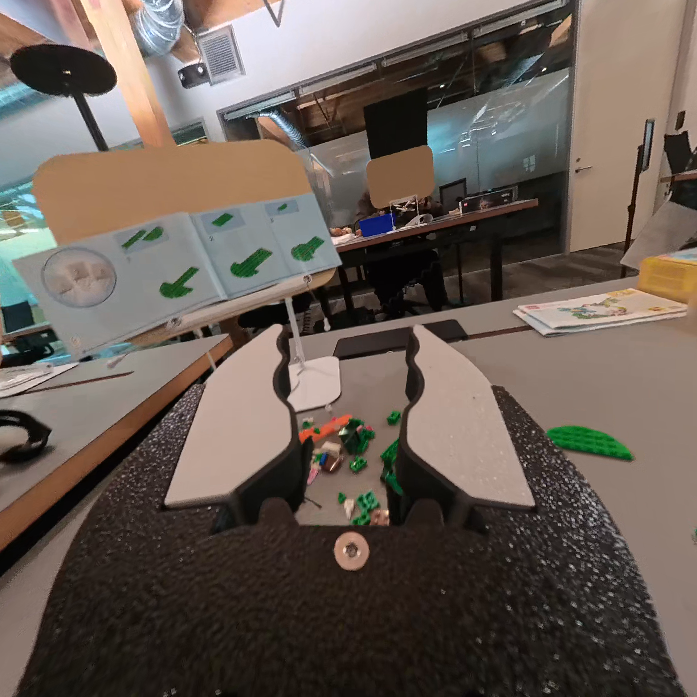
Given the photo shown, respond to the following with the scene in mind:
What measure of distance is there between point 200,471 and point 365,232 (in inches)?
78.91

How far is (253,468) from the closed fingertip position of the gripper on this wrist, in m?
0.088

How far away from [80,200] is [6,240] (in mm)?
6185

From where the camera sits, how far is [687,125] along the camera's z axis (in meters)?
3.005

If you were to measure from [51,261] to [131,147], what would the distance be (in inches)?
180.44

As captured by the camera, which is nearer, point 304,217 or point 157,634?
point 157,634

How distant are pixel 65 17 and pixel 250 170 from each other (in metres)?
3.154

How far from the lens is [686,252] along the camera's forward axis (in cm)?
48.8

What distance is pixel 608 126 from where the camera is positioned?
10.153 feet

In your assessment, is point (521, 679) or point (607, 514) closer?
point (521, 679)

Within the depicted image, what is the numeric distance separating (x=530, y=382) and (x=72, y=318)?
55.5cm

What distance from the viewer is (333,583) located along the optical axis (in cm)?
4.6

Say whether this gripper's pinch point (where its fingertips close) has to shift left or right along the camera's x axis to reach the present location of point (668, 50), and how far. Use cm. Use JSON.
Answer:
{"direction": "right", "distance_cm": 309.0}

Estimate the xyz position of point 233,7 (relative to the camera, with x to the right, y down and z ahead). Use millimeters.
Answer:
(-1132, -3360, 2881)

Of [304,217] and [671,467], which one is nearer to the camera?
[671,467]

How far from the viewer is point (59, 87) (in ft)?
4.788

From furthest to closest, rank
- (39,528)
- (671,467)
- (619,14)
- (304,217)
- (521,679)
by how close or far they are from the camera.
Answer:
(619,14)
(304,217)
(39,528)
(671,467)
(521,679)

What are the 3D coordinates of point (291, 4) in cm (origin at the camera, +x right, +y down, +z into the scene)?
(-55.9, -338.7, 287.9)

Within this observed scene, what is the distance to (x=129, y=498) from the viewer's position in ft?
0.199

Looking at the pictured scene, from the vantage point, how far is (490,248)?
1.949m

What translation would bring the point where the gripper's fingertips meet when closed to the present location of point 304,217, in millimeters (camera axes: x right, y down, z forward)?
(-72, -202, 329)

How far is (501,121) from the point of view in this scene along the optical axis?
3172 millimetres

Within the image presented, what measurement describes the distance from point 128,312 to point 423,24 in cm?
414.6

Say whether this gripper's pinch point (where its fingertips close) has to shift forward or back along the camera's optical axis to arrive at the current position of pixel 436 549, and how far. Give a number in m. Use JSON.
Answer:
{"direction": "back", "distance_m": 0.094}

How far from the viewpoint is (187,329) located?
1.290 feet

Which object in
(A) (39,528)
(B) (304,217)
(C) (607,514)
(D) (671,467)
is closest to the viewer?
(C) (607,514)

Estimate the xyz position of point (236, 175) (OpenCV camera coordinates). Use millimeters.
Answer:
(-164, -252, 427)
